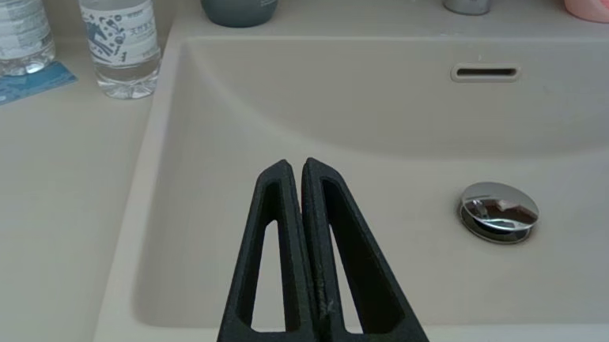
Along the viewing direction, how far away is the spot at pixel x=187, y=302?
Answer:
30.7 centimeters
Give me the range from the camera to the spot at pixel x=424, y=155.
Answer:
53.0 centimeters
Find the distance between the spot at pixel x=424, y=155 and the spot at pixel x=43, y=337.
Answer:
38.6 centimeters
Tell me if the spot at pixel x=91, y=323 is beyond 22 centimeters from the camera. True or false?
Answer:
True
